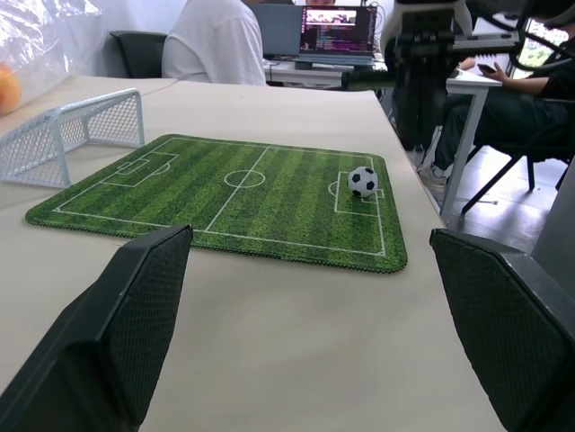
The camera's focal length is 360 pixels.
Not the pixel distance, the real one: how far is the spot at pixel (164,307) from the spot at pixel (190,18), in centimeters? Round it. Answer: about 131 cm
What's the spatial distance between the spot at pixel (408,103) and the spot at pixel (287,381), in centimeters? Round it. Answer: about 23 cm
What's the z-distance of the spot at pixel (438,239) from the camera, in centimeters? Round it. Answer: about 10 cm
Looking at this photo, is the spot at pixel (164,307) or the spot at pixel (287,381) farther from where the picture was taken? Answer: the spot at pixel (287,381)
